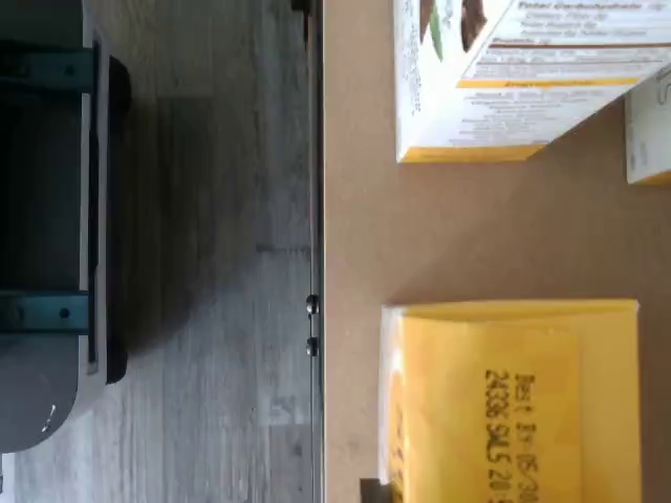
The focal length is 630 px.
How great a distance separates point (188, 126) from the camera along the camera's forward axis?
0.97 m

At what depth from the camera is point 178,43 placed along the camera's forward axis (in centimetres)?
98.0

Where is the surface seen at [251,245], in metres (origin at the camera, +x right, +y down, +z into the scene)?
(-0.143, -0.026, 0.966)

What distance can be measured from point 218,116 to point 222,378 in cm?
40.0

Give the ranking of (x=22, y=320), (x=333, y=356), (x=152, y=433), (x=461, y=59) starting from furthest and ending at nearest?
(x=152, y=433) > (x=22, y=320) > (x=333, y=356) > (x=461, y=59)

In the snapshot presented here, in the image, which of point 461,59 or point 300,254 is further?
point 300,254

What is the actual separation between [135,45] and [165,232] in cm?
29.1

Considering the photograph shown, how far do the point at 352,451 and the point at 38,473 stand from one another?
0.84 metres

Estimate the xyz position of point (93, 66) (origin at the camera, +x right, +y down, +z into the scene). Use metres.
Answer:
(-0.243, -0.190, 0.617)

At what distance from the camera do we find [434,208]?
0.832 ft

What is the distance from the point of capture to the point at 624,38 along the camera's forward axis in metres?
0.13

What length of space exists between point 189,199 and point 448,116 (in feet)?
2.70

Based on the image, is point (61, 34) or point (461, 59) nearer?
point (461, 59)

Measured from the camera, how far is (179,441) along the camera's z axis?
0.94 metres

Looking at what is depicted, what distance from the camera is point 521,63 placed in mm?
146

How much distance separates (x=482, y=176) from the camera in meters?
0.26

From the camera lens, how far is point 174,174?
966 mm

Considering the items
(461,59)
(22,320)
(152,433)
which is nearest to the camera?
(461,59)

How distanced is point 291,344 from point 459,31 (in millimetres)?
841

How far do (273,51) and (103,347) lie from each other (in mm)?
535

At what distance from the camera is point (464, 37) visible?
0.459ft

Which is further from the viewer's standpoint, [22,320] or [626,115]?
[22,320]

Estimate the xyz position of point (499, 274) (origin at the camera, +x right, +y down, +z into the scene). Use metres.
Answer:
(0.062, 0.004, 0.254)
